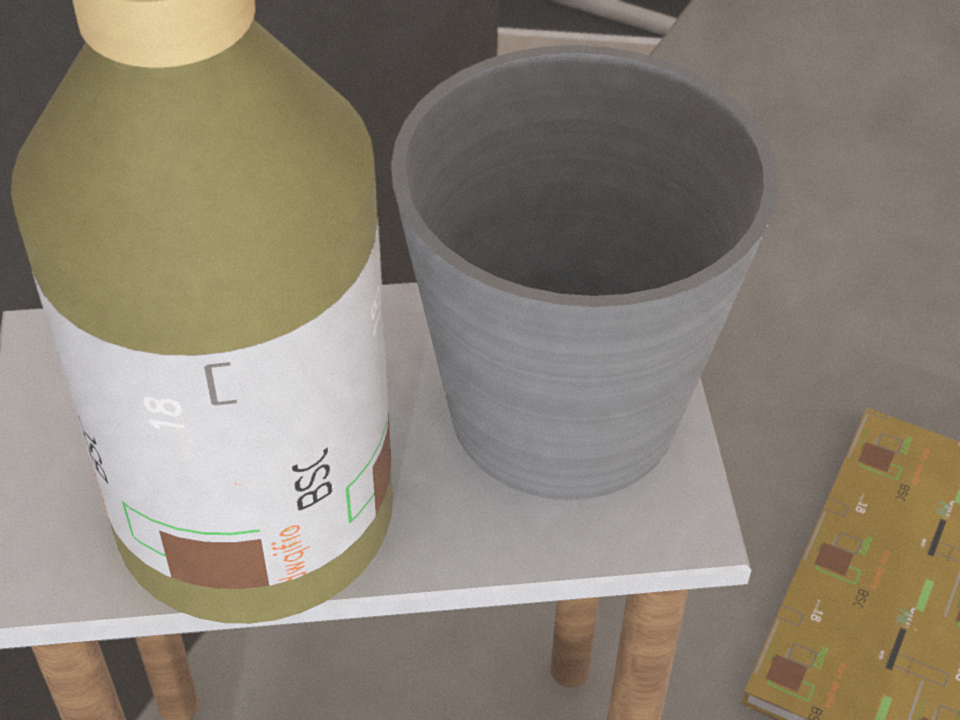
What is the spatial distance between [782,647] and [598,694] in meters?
0.072

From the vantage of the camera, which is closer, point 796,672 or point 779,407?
point 796,672

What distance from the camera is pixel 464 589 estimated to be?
0.354 meters

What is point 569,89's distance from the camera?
35.7cm

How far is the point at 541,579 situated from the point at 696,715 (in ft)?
0.760

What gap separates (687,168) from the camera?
0.357m

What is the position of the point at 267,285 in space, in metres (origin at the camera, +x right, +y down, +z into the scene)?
(-0.038, -0.013, 0.268)

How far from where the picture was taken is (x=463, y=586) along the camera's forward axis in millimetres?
354

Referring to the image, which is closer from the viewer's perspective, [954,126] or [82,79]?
[82,79]

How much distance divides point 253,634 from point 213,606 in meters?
0.247

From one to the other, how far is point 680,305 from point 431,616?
309mm

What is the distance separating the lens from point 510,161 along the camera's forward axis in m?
0.366

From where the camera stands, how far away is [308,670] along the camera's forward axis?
0.573 m

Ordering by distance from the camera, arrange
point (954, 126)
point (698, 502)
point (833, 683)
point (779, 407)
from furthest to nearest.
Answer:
point (954, 126), point (779, 407), point (833, 683), point (698, 502)

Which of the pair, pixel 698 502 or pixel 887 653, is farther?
pixel 887 653

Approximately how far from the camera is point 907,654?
569 millimetres

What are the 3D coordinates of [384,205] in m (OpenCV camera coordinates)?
(-0.068, -0.109, 1.070)

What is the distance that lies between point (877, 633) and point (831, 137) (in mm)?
298

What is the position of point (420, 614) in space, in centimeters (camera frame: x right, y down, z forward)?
(-2.3, 9.9, 58.9)

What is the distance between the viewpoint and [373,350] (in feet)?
1.021

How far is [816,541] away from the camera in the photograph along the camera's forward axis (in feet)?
1.974

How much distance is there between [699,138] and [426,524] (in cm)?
11.2

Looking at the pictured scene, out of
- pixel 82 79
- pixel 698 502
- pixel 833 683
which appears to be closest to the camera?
pixel 82 79
